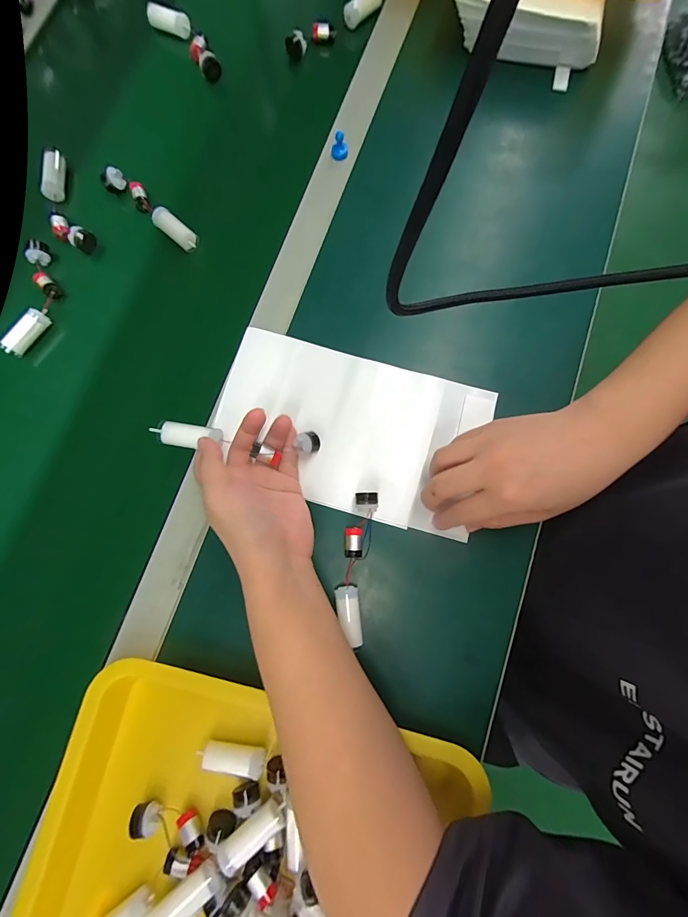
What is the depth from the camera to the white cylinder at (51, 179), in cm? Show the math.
Opposite edges: (54, 149), (52, 203)
Real size across the line of sight ~ 6.1 cm
Apparent size = sqrt((54 - 52)**2 + (203 - 149)**2) = 54 px
Focal length ~ 380 px
Distance = focal length * real size / apparent size = 380 * 6.1 / 54 = 42.9 cm
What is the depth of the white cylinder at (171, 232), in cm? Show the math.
Opposite edges: (152, 210), (196, 248)
Real size across the line of sight ~ 6.3 cm
Apparent size = sqrt((196 - 152)**2 + (248 - 210)**2) = 58 px
Distance = focal length * real size / apparent size = 380 * 6.3 / 58 = 41.3 cm
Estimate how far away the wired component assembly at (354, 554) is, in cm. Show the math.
Opposite edges: (366, 491), (349, 645)
Real size across the line of sight ~ 13.9 cm
Apparent size = sqrt((366 - 349)**2 + (645 - 491)**2) = 155 px
Distance = focal length * real size / apparent size = 380 * 13.9 / 155 = 34.1 cm
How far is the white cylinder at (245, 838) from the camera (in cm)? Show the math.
Opposite edges: (218, 867), (283, 804)
Real size across the line of sight ~ 6.9 cm
Apparent size = sqrt((283 - 218)**2 + (867 - 804)**2) = 91 px
Distance = focal length * real size / apparent size = 380 * 6.9 / 91 = 28.8 cm
